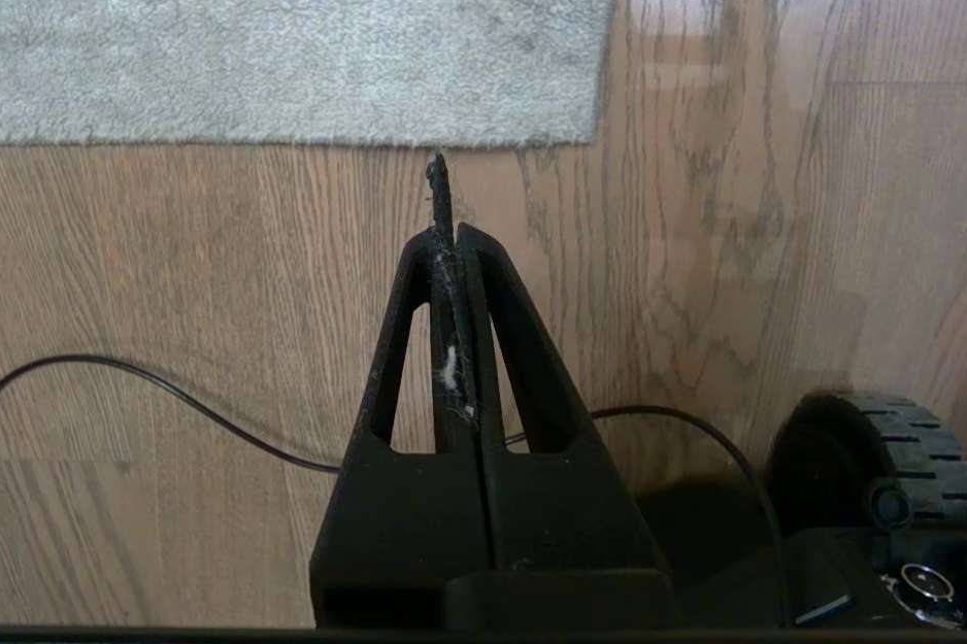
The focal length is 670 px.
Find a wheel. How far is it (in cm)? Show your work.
Pixel: (859, 439)
Edges: (769, 463), (963, 458)
Apparent size = sqrt((963 - 769)^2 + (463 - 458)^2) = 194 px
Physical size: about 13.7 cm
Depth = focal length * physical size / apparent size = 670 * 13.7 / 194 = 47.3 cm
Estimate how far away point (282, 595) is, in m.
0.628
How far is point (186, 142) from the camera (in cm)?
45.8
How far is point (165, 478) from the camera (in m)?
0.581
